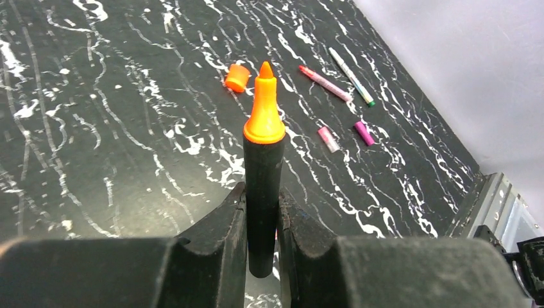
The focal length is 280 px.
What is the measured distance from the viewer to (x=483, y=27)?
52.5 centimetres

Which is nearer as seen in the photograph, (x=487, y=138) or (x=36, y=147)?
(x=36, y=147)

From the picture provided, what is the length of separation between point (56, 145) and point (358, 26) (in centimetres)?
58.3

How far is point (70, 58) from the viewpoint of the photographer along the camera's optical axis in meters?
0.282

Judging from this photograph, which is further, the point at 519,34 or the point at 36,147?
the point at 519,34

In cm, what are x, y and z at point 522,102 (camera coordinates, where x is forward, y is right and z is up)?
(53.3, 49.7, 10.6)

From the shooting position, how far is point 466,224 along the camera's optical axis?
1.606 feet

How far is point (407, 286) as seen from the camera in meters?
0.030

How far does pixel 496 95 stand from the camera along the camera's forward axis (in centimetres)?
55.5

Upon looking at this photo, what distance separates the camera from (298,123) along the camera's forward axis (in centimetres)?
39.6

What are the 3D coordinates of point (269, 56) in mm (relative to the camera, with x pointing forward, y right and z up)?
(422, 3, 152)

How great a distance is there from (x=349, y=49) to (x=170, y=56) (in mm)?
350

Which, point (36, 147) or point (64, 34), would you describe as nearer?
point (36, 147)

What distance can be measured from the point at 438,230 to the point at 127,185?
46.0cm

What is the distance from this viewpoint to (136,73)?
1.017ft

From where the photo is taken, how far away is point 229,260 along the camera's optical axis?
63 millimetres

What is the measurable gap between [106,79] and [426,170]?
51.3 centimetres

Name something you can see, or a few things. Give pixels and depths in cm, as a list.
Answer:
- black pen [262, 186]: 11.2 cm
- pink pen [324, 83]: 44.6 cm
- magenta cap [363, 133]: 44.1 cm
- pink cap [327, 138]: 40.2 cm
